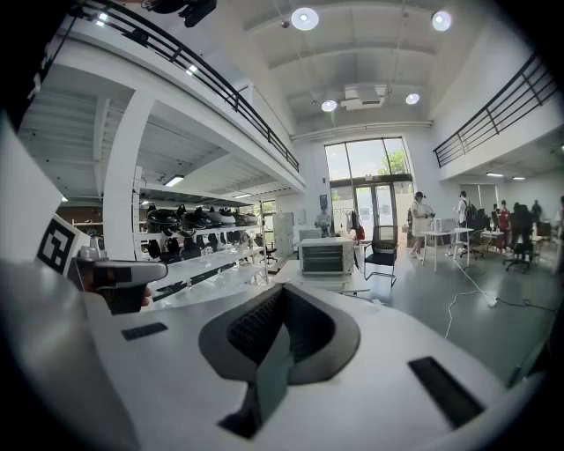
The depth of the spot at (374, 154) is 4.89 m.
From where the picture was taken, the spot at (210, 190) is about 4.71 m away.
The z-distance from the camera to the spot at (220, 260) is 1.76 m.
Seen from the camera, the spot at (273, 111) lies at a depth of 4.13 m.
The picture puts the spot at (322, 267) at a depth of 1.07 m.
